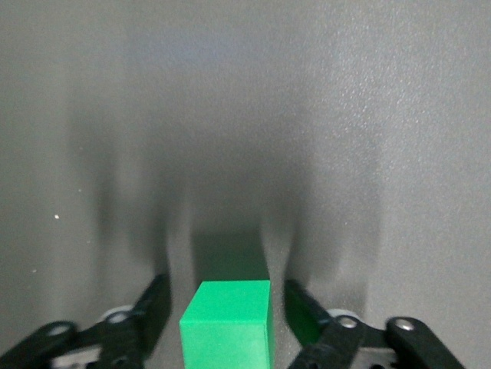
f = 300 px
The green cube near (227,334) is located 2.0 inches from the end effector's fingertips.
